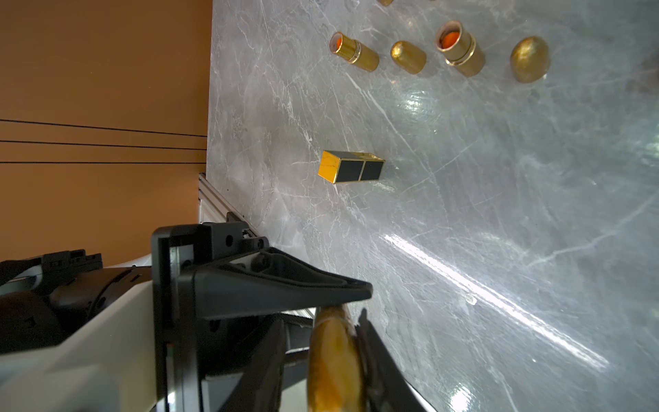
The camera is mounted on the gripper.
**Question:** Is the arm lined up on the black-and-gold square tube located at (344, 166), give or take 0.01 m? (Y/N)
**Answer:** N

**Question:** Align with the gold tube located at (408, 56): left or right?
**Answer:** right

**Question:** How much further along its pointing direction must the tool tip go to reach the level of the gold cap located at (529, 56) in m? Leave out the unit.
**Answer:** 0.097

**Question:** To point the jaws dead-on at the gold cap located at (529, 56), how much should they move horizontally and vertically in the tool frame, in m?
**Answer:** right: 0.123 and up: 0.098

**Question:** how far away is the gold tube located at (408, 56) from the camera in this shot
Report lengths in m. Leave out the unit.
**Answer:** 0.196

